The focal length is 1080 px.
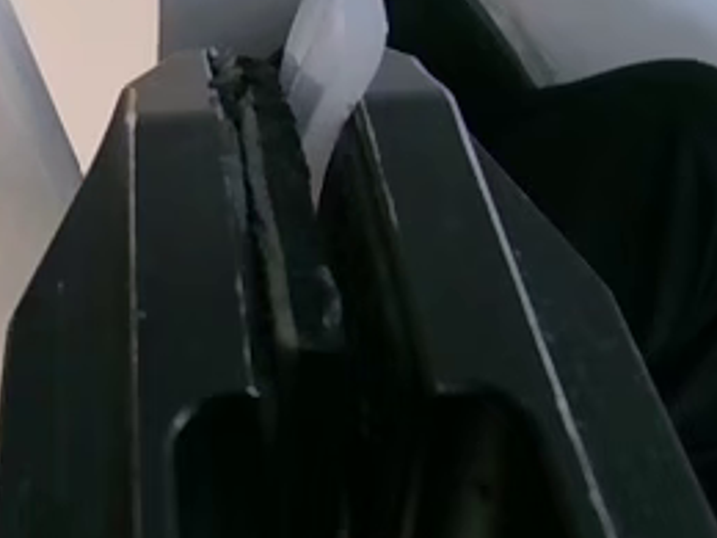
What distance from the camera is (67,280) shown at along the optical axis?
62mm

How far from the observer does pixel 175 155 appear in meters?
0.067

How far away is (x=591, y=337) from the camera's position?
6.6 cm

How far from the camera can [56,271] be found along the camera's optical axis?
0.062 meters

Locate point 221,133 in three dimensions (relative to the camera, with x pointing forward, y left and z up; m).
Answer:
(0.070, 0.009, 0.009)

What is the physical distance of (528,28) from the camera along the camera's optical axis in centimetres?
89.6

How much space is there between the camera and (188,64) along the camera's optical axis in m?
0.077

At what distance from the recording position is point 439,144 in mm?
71

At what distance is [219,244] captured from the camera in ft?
0.207

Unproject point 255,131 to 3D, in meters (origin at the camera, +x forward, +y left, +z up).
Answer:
(0.073, 0.007, 0.009)

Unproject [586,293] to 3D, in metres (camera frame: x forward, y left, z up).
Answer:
(0.068, -0.013, -0.001)

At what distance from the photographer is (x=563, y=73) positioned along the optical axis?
3.064 ft
